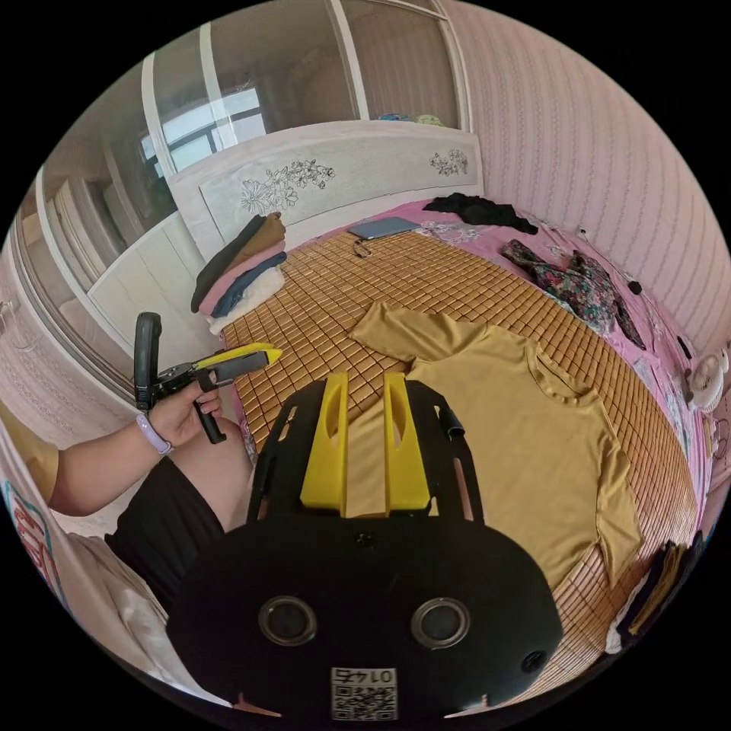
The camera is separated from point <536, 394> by 29.4cm.
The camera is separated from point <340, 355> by 38.6cm.
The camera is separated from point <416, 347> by 37.6cm.
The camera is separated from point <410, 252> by 59.5cm.
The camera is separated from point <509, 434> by 26.7cm.
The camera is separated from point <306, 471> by 6.6cm.
